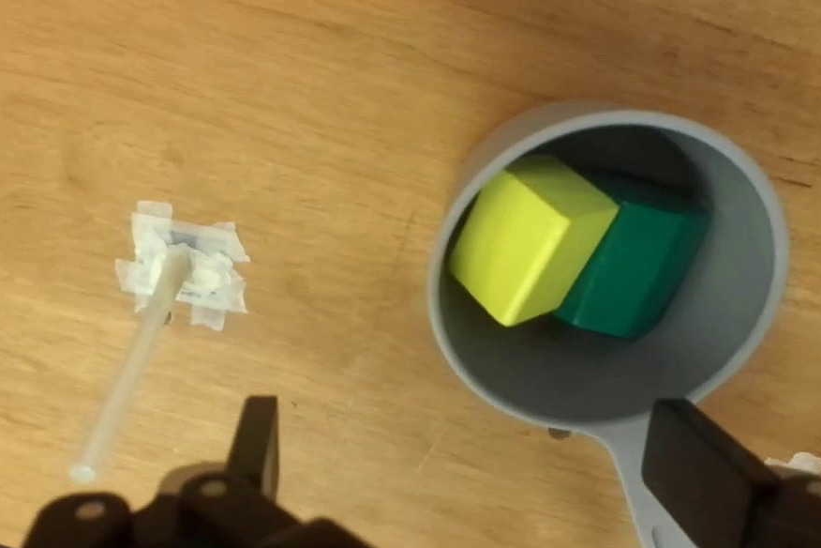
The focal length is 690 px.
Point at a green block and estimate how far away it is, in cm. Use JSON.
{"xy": [631, 278], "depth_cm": 19.0}
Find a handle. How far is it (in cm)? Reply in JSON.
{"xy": [618, 434], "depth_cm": 19.3}
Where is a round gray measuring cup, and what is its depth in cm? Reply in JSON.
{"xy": [568, 378], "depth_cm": 20.6}
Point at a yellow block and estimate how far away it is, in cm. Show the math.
Pixel: (539, 219)
Opposite edges: (483, 307), (570, 168)
Size in the image = sqrt((570 - 483)^2 + (307 - 168)^2) = 164 px
Real size: about 4.4 cm
Distance = focal length * real size / size in the image = 690 * 4.4 / 164 = 18.5 cm
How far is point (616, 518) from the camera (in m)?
0.281
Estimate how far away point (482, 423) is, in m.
0.267
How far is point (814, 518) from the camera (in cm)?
10.5
